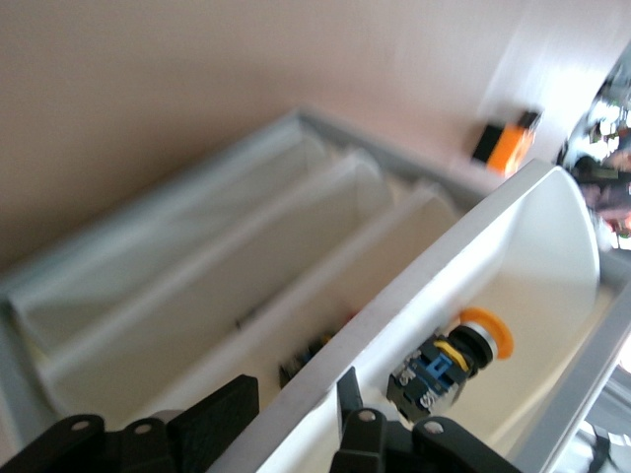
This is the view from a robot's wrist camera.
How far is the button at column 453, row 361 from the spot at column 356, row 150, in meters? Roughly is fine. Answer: 0.17 metres
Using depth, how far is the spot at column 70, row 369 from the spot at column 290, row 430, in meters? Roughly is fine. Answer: 0.15 metres
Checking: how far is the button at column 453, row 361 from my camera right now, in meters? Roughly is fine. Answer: 0.20 metres
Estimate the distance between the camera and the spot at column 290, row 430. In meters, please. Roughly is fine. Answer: 0.13 metres
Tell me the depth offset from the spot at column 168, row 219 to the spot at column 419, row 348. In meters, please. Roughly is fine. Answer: -0.08 metres
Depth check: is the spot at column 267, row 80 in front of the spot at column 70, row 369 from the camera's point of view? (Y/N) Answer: N
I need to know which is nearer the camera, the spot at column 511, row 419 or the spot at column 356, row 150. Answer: the spot at column 511, row 419
